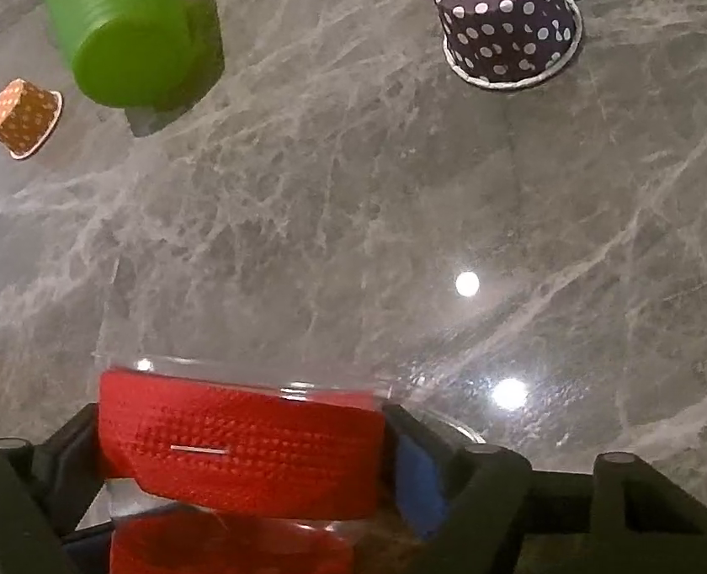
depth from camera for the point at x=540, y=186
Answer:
About 17.6 cm
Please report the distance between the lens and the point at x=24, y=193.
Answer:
About 31.7 cm
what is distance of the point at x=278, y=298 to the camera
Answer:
About 20.4 cm
